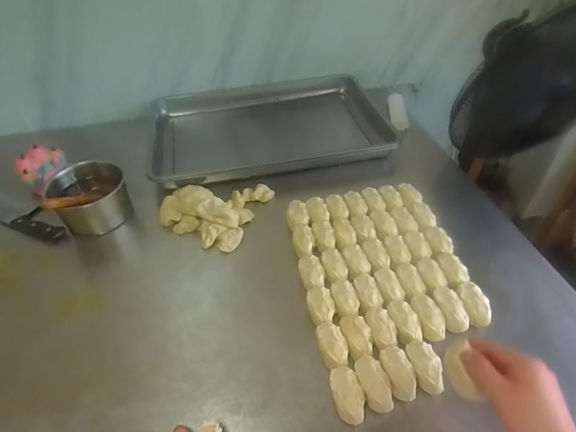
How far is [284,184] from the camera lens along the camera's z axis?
0.954 meters

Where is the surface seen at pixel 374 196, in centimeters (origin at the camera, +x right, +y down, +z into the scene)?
(18.4, -4.1, 82.4)

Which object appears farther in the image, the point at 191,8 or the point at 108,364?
the point at 191,8

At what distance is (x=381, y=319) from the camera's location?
1.989 feet

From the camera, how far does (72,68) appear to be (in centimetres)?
107.8

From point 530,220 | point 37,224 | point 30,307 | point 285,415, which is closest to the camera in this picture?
point 285,415

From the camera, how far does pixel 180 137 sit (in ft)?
3.964

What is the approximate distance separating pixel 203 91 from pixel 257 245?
2.032 feet

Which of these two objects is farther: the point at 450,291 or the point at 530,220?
the point at 530,220

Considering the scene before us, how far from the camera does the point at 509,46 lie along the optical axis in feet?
2.572

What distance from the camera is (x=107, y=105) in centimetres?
118.7

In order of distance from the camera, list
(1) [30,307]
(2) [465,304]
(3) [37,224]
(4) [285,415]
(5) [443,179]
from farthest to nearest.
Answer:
(5) [443,179]
(3) [37,224]
(1) [30,307]
(2) [465,304]
(4) [285,415]

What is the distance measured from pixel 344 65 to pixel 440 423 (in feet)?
3.228

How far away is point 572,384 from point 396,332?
0.269 metres

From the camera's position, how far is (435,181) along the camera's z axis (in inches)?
39.24

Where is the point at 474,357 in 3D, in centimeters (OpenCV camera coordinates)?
(21.7, 16.5, 45.4)

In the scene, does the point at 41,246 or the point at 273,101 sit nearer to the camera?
the point at 41,246

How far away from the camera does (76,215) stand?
81.8 cm

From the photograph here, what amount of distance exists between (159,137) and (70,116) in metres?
0.342

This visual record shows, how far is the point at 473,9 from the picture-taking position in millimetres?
1168

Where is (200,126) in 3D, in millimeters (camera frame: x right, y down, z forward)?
(-276, -281, 1225)

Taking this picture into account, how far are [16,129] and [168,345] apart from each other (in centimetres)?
95.5

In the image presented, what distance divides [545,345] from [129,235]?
823mm
